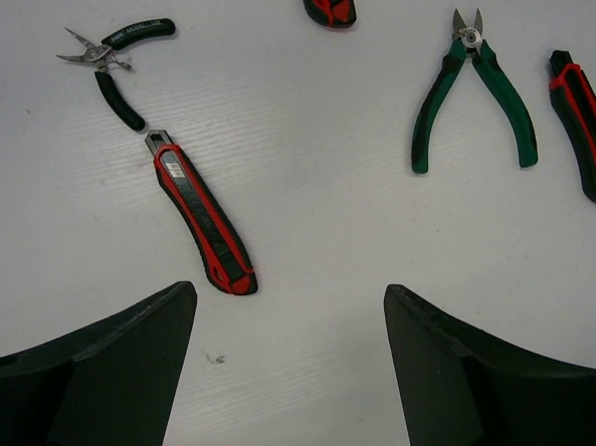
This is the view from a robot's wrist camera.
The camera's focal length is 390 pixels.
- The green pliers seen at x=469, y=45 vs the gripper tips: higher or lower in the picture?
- higher
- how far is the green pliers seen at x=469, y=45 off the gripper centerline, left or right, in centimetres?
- 15.2 cm to the right
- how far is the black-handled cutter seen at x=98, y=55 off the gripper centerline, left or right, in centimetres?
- 16.7 cm to the left
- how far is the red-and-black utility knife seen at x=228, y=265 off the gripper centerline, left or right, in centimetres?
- 5.8 cm to the left
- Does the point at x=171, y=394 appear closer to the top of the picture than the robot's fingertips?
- no
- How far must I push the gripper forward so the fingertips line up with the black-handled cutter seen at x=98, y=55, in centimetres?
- ~24.7 cm
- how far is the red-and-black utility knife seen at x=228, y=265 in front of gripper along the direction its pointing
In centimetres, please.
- ~11.6 cm
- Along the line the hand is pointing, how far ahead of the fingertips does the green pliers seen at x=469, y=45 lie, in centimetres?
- ~27.7 cm
